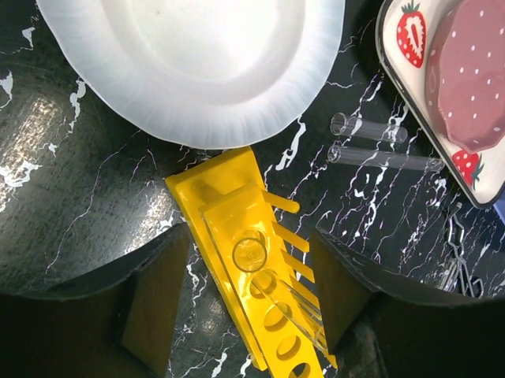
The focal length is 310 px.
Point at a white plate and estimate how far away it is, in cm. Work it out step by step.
Pixel: (207, 74)
Edges: (79, 74), (328, 74)
Span in pixels = 328 - 79 = 249 px
Real span: about 17.7 cm
Depth = focal length * real span / span in pixels = 310 * 17.7 / 249 = 22.0 cm
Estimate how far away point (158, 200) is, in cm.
25.2
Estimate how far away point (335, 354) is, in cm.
10.1
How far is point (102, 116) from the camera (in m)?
0.221
